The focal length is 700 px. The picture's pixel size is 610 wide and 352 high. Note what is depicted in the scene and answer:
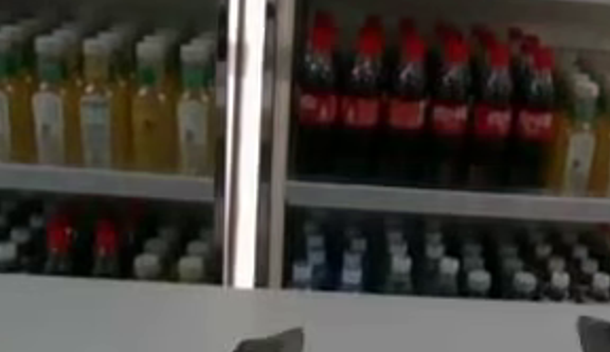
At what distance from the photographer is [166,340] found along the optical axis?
0.532 meters

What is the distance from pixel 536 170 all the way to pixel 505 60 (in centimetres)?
19.2

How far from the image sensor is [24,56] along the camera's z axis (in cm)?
117.6

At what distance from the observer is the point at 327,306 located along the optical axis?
1.920 feet

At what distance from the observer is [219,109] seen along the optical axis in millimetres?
1026

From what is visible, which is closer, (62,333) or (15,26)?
(62,333)

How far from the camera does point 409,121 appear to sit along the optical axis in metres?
1.110

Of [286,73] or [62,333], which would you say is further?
[286,73]

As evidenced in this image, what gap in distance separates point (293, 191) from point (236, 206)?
11.4 centimetres

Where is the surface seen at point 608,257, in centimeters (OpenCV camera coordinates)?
(56.2, 15.1, 122.7)

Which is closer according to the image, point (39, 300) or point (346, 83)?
point (39, 300)

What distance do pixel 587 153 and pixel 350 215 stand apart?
1.580ft

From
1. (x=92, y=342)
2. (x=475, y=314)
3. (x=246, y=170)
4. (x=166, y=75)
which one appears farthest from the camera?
(x=166, y=75)

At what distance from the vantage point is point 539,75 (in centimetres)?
107.2

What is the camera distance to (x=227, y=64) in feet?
3.230

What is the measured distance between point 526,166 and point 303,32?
1.539ft

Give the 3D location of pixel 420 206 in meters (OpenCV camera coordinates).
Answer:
(0.189, 0.050, 1.125)

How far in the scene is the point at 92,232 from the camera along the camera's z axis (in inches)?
49.47

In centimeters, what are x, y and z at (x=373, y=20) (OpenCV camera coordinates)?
(13.1, -28.9, 130.7)

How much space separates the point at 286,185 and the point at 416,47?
296 millimetres

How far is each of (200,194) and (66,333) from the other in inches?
23.95

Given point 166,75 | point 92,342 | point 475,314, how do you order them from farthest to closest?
point 166,75, point 475,314, point 92,342

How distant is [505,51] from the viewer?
1106 millimetres
